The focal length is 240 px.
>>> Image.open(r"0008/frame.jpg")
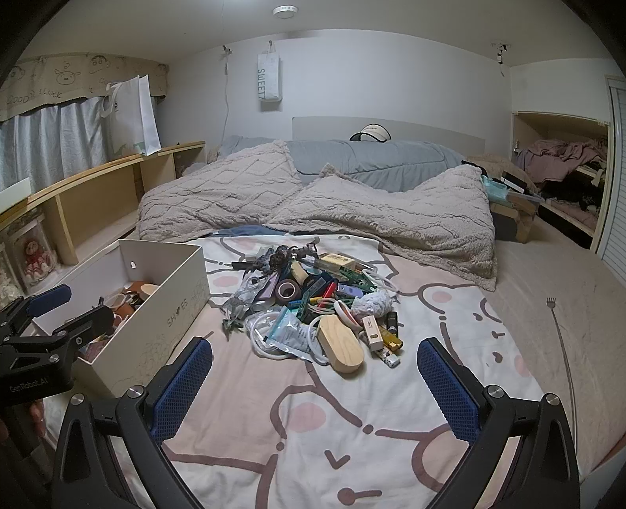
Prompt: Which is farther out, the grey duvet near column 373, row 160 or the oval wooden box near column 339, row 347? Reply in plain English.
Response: The grey duvet.

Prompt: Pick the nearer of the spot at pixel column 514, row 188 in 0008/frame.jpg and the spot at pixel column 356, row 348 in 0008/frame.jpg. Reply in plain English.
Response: The spot at pixel column 356, row 348 in 0008/frame.jpg sits closer.

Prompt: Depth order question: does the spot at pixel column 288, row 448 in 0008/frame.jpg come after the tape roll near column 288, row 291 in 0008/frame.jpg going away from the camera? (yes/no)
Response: no

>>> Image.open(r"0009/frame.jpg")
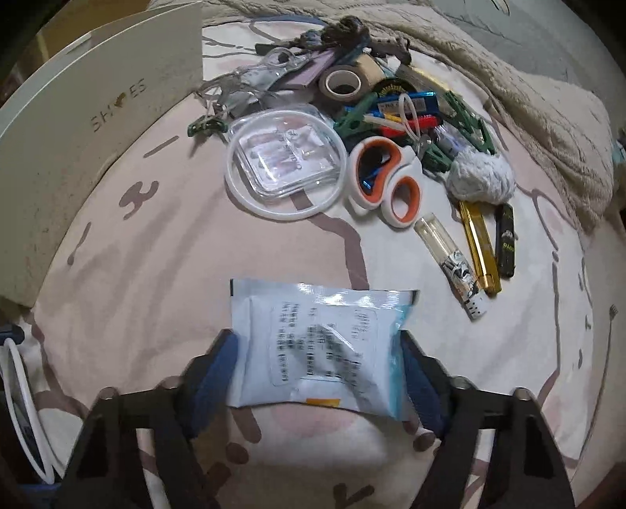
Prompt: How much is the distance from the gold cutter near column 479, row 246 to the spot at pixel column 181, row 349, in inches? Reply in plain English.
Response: 7.7 inches

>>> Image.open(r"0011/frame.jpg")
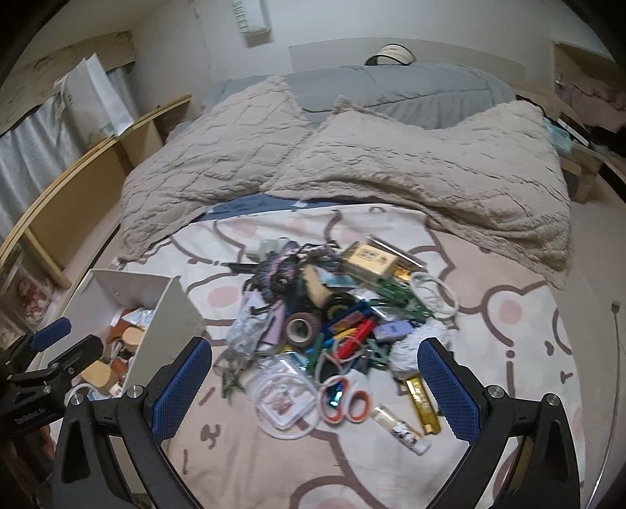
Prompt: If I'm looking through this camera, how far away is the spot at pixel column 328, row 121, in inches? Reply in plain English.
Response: Estimated at 26.2 inches.

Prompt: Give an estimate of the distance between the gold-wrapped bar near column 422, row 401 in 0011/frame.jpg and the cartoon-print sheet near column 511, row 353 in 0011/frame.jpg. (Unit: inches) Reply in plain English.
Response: My estimate is 5.5 inches.

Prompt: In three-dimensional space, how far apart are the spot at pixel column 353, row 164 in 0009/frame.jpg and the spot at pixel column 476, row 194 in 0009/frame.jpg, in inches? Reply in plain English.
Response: The distance is about 3.9 inches.

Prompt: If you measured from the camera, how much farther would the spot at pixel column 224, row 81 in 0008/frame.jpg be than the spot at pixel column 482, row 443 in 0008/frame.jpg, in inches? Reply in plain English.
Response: Around 39.4 inches deeper.

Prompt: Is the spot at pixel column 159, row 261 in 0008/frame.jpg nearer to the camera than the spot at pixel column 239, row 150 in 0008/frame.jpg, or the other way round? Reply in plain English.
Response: That would be the spot at pixel column 159, row 261 in 0008/frame.jpg.

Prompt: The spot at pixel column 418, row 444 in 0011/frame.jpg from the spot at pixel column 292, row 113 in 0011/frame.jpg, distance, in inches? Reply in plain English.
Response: It comes to 31.6 inches.

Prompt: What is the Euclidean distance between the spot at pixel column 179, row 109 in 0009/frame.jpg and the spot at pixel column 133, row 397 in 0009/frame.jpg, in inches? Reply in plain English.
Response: That's roughly 9.3 inches.

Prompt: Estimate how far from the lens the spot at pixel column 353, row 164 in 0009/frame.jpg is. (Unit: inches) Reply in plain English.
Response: Roughly 5.1 inches from the viewpoint.

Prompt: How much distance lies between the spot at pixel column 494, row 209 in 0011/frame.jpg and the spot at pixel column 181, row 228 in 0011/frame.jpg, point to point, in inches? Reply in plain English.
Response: It comes to 26.4 inches.

